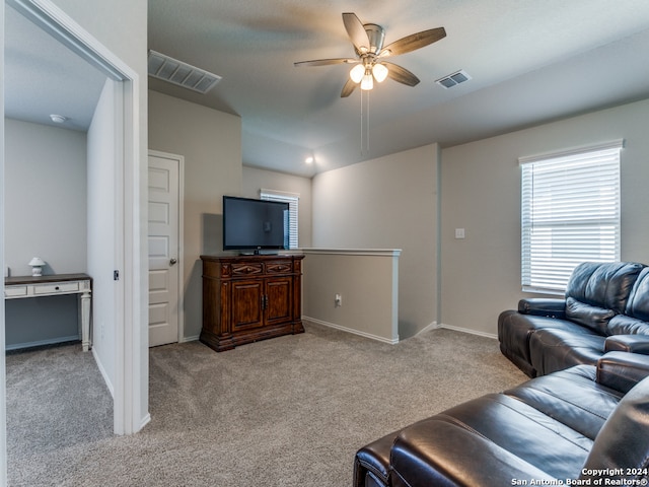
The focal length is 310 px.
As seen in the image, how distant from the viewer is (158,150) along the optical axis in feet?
11.1

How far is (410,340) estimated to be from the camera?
3.66m

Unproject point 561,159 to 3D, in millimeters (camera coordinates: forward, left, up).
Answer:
(3344, -2549, 901)

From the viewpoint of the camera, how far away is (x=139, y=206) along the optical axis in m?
1.88

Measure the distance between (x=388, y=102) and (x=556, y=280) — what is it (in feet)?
8.93

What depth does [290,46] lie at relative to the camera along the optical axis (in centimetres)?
256

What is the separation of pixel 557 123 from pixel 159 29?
3921 millimetres

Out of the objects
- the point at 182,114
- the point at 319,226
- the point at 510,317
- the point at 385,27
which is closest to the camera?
the point at 385,27

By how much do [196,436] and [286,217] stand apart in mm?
2745

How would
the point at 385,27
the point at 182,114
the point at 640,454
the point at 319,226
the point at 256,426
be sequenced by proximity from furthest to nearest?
the point at 319,226, the point at 182,114, the point at 385,27, the point at 256,426, the point at 640,454

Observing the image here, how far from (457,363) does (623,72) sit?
2.92 metres

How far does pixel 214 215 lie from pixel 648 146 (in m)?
4.46

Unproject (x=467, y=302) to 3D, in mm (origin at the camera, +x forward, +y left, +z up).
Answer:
(4035, -1864, -771)

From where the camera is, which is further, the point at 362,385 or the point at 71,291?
the point at 71,291

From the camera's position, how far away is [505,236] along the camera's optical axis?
3742mm

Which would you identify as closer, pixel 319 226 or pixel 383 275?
pixel 383 275

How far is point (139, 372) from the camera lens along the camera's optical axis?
1.87m

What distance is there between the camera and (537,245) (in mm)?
3535

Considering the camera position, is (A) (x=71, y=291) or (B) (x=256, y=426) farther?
(A) (x=71, y=291)

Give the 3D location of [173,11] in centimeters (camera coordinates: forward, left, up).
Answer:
(218, 106, 162)

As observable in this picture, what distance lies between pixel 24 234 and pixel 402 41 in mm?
4202

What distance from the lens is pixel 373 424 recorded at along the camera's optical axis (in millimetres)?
1922

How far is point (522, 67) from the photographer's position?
2875 millimetres
